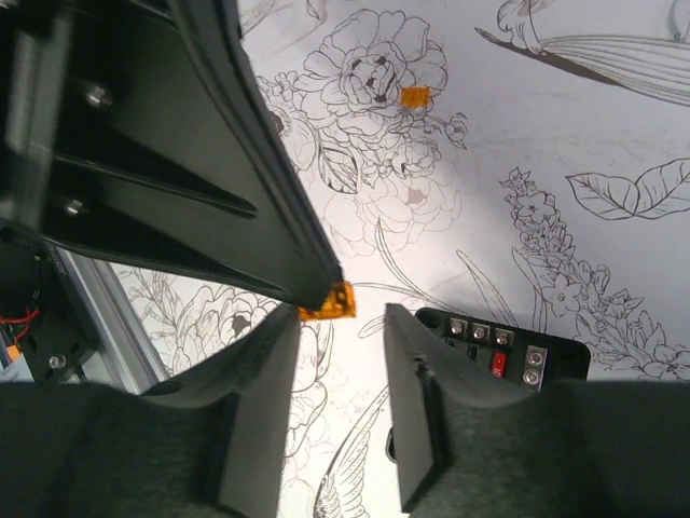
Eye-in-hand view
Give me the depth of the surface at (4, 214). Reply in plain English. Around 0.102 m.
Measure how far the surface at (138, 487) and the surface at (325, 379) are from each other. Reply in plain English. Somewhere around 0.245 m.
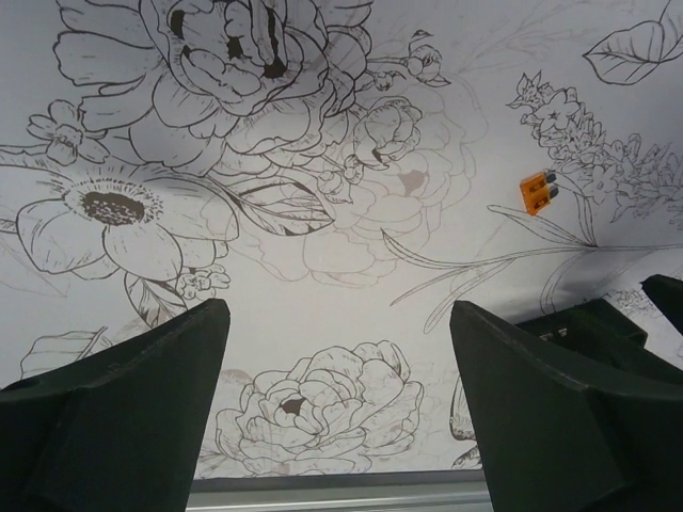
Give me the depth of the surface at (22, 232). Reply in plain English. Around 0.168 m.
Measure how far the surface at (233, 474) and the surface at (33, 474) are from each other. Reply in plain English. Somewhere around 0.249 m.
